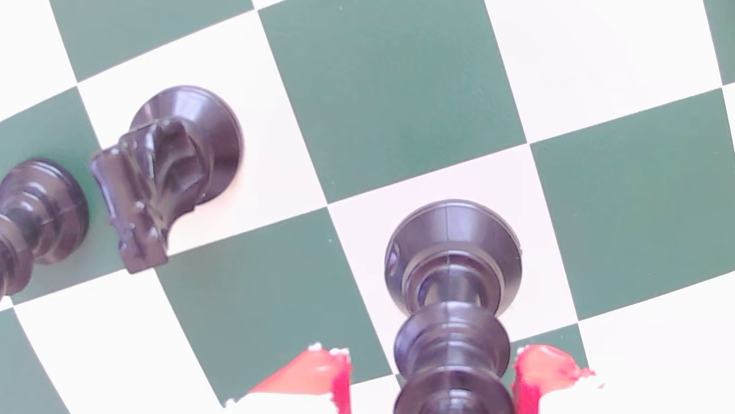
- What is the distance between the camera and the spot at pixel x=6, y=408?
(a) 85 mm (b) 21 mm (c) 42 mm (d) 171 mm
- d
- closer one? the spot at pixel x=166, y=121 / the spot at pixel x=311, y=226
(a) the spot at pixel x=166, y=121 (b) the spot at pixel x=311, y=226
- a
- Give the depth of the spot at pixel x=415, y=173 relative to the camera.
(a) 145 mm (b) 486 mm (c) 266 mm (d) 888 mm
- a
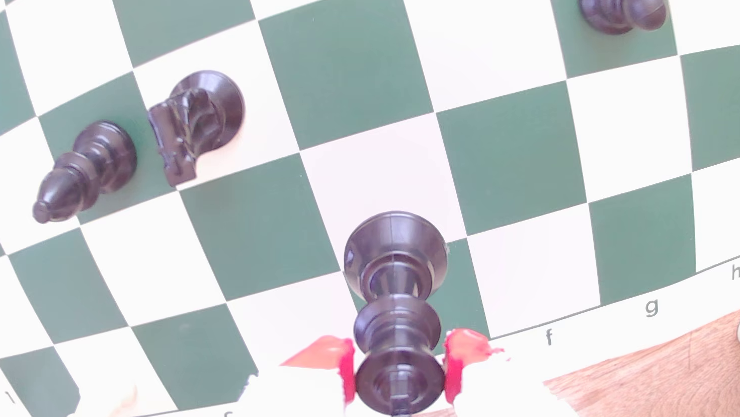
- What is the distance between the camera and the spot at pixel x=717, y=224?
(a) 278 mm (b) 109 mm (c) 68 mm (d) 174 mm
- d
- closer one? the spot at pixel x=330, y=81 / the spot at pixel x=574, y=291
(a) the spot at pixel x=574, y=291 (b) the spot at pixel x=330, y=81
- b
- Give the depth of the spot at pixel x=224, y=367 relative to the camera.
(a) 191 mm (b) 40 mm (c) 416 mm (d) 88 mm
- a
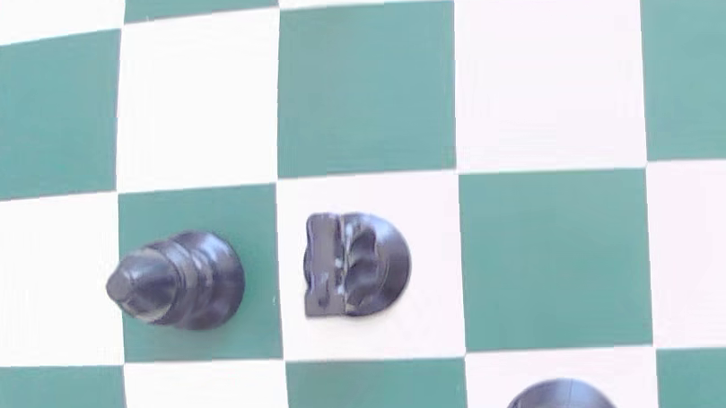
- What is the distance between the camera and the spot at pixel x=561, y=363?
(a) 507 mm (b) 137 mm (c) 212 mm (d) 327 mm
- c
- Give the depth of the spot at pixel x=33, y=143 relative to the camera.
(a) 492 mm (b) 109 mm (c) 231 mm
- c
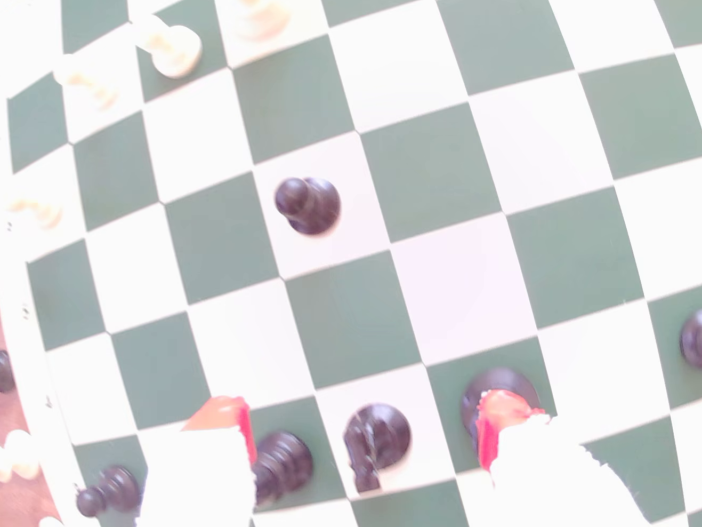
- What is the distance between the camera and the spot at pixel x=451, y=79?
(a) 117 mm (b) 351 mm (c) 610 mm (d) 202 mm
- d
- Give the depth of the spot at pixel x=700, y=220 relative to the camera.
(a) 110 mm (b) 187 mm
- b
